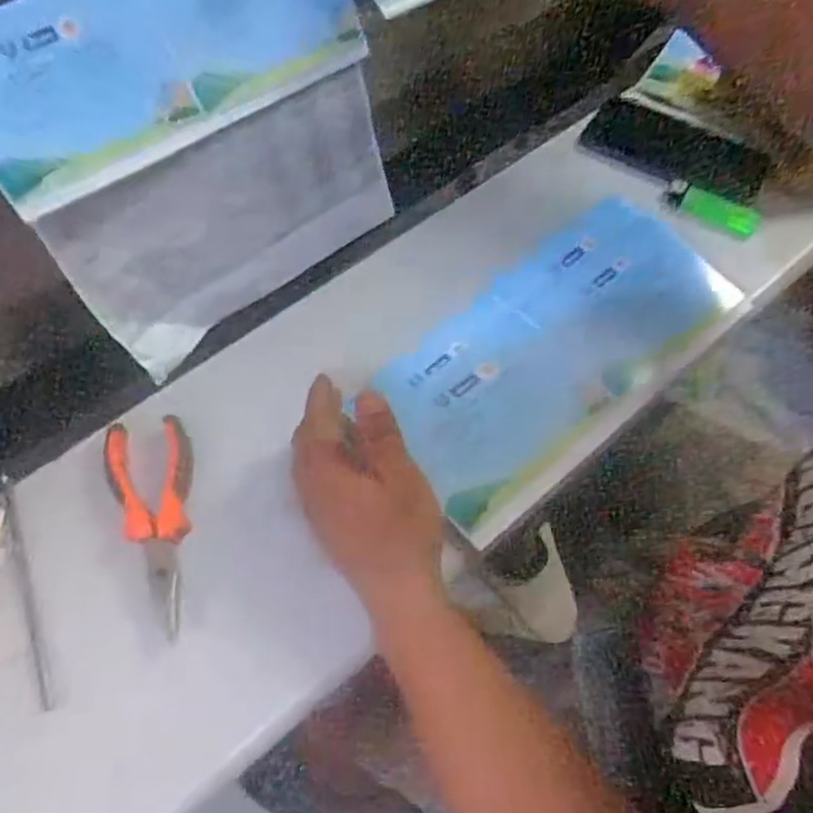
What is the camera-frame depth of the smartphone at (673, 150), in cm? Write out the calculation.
Edge pixels: (592, 118), (762, 187)
Real size across the line of sight ≈ 16.8 cm
Apparent size = √((762 - 592)² + (187 - 118)²) = 183 px
Focal length ≈ 720 px
Distance = focal length × real size / apparent size = 720 × 16.8 / 183 = 66.1 cm
